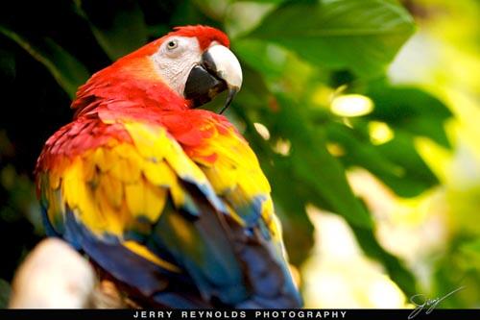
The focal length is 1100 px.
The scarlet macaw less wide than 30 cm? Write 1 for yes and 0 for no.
1

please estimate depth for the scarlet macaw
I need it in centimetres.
Approximately 110.3 cm.

